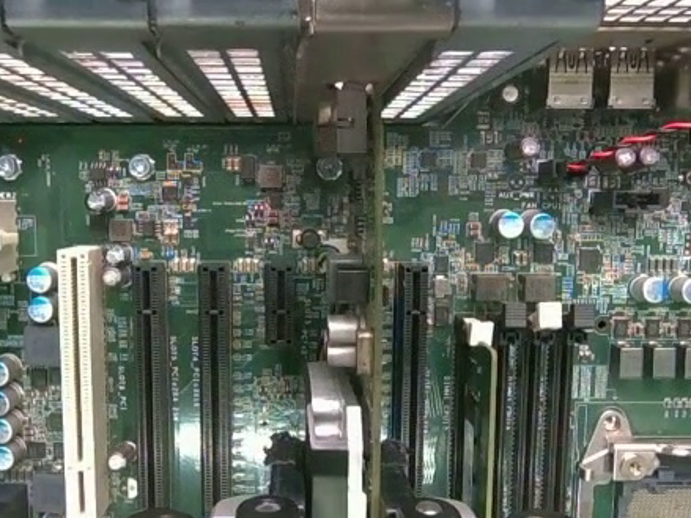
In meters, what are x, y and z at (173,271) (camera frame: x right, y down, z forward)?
(-0.054, 0.004, 0.193)

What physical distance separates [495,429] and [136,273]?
124 millimetres

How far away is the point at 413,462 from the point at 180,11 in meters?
0.160

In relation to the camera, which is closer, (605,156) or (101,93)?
(101,93)

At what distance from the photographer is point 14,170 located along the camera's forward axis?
18.6 cm

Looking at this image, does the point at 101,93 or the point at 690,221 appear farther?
the point at 690,221

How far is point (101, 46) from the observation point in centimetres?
9.4

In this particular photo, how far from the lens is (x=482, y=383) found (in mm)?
186

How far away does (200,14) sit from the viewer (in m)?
0.084

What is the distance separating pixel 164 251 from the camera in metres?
0.192

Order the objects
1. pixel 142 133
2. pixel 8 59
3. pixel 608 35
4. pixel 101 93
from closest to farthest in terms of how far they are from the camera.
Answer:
pixel 8 59 < pixel 101 93 < pixel 608 35 < pixel 142 133

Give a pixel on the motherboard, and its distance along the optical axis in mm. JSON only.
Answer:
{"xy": [225, 202], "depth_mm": 193}

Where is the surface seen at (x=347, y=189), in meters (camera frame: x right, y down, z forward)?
(0.000, -0.022, 0.195)

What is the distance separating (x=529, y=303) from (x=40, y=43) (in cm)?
15.2

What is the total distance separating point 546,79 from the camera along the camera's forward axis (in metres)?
0.187

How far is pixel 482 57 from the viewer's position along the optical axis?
105 mm

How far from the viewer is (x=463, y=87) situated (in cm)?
13.1

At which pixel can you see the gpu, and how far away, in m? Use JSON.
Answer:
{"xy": [340, 468], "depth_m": 0.128}
